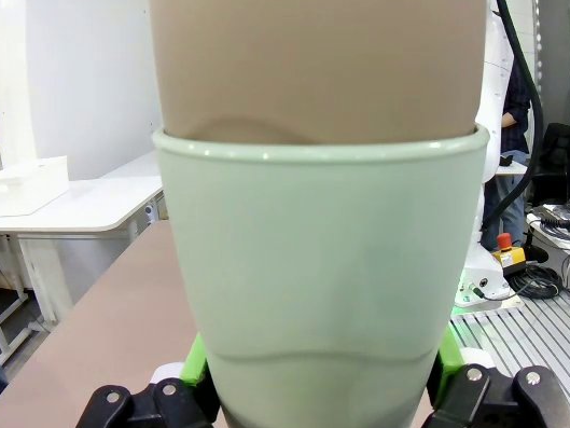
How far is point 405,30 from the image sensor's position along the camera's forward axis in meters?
0.054

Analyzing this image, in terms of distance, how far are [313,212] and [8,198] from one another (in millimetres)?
1502

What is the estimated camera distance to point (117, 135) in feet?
8.820

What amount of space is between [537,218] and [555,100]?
2.957m

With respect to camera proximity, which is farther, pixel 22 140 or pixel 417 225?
pixel 22 140

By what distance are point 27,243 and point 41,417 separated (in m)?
1.839

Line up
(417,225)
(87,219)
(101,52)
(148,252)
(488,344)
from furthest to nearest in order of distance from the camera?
(101,52)
(87,219)
(148,252)
(488,344)
(417,225)

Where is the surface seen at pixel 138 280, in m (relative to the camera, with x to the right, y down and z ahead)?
(-0.288, 0.132, 0.725)

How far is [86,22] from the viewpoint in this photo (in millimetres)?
2113

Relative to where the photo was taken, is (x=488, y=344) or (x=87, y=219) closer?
(x=488, y=344)

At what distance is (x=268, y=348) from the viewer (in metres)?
0.079

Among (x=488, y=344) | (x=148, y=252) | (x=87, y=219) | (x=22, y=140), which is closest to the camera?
(x=488, y=344)

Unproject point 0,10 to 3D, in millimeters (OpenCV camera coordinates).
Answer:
(-1514, -1075, 1474)

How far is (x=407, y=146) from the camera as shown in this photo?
6.1 cm

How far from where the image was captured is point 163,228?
99.8 centimetres

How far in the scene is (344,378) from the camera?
81mm

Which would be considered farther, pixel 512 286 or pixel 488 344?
pixel 512 286

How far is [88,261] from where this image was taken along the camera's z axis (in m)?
2.132

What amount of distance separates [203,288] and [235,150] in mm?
32

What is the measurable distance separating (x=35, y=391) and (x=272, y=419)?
506mm

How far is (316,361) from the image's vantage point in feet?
0.257

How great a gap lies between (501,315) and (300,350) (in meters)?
0.868

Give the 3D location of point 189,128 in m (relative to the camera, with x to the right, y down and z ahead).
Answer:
(-0.017, -0.015, 0.066)
